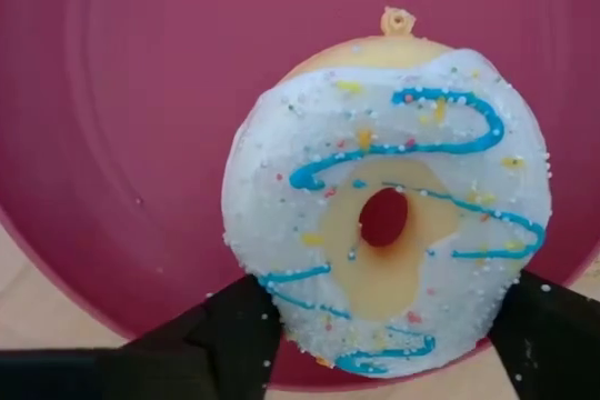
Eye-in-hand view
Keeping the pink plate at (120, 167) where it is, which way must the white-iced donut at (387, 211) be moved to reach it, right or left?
Left.
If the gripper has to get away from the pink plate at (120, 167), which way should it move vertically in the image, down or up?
Down.
